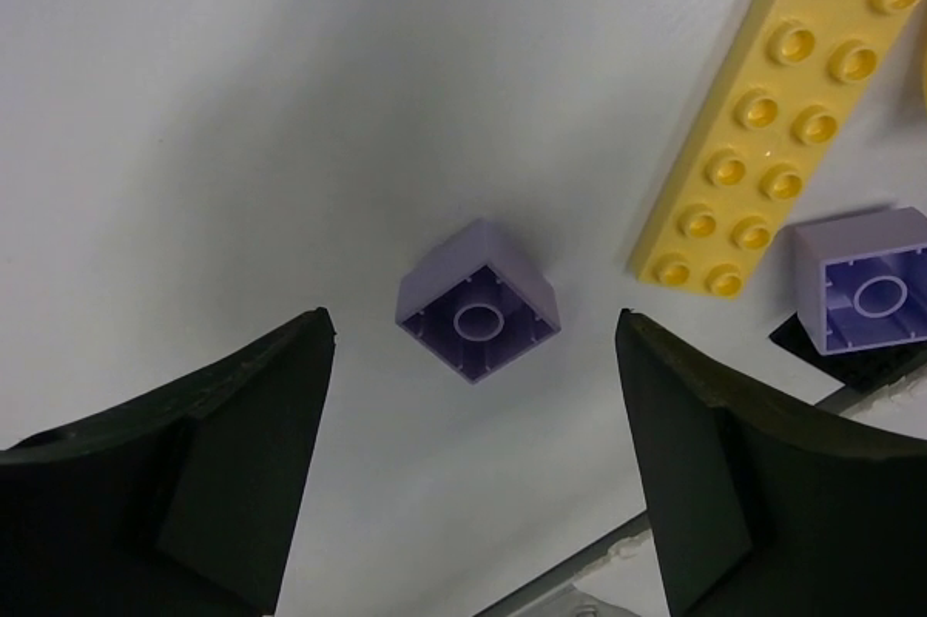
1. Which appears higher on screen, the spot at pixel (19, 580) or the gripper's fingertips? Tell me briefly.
In the image, the gripper's fingertips appear higher than the spot at pixel (19, 580).
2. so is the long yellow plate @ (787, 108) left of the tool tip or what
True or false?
False.
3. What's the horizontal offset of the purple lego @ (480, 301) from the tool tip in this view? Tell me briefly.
For the purple lego @ (480, 301): 2 mm to the right.
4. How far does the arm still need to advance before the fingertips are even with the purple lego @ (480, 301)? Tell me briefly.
It's 8 mm.
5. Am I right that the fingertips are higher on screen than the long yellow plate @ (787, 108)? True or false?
False.
